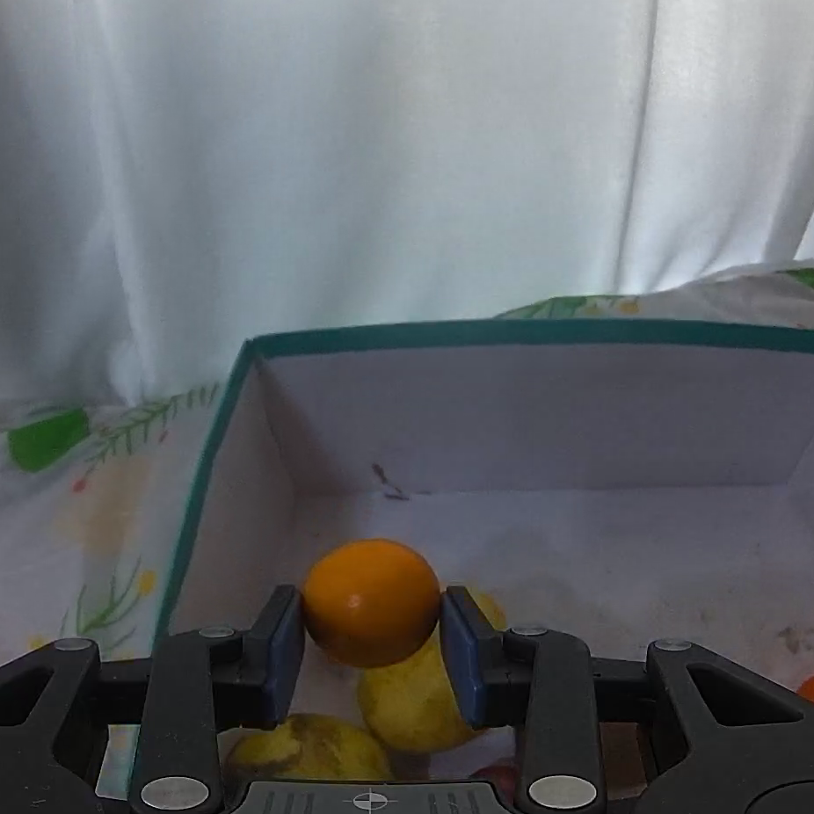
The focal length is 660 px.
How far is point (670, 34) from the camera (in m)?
0.297
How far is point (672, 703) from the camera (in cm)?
7.7
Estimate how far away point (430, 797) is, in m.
0.061
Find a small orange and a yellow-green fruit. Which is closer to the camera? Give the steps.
Small orange: pixel (373, 594), depth ≈ 13.6 cm
Yellow-green fruit: pixel (309, 745), depth ≈ 20.5 cm
Compare the depths: 13.6 < 20.5
Closer to the camera: small orange
